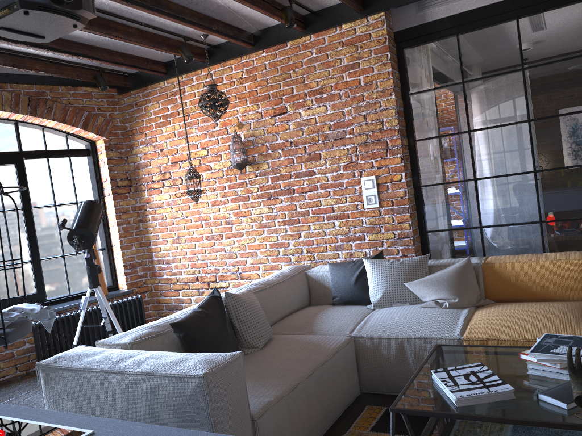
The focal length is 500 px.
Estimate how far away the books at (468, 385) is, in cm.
200.5
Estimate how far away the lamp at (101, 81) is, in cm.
481.2
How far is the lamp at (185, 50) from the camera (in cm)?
428.8
